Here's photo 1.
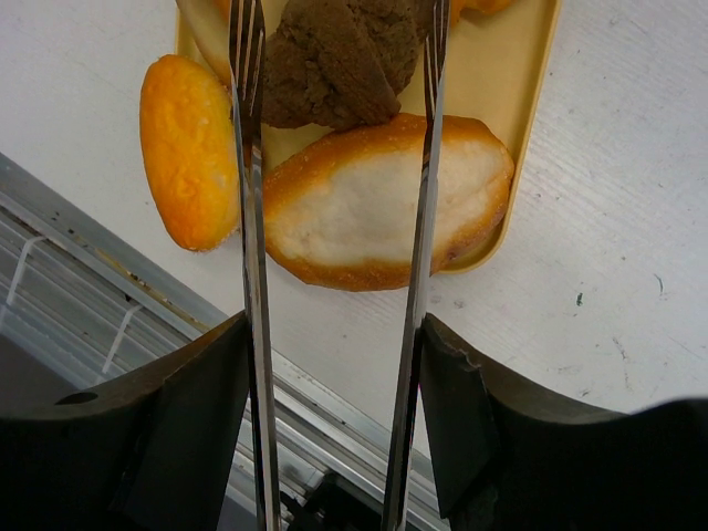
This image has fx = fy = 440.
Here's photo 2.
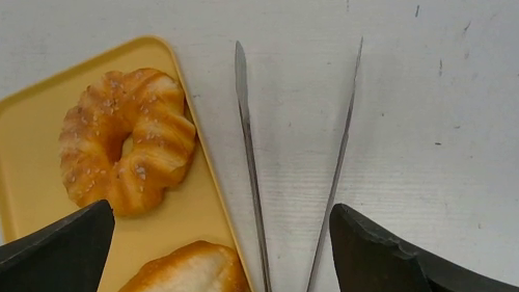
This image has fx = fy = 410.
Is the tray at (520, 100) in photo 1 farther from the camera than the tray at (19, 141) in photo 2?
no
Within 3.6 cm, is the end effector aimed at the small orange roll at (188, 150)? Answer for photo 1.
no
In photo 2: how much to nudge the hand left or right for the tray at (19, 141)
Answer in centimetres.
left by 22 cm
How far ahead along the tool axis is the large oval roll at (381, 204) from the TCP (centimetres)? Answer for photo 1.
8 cm
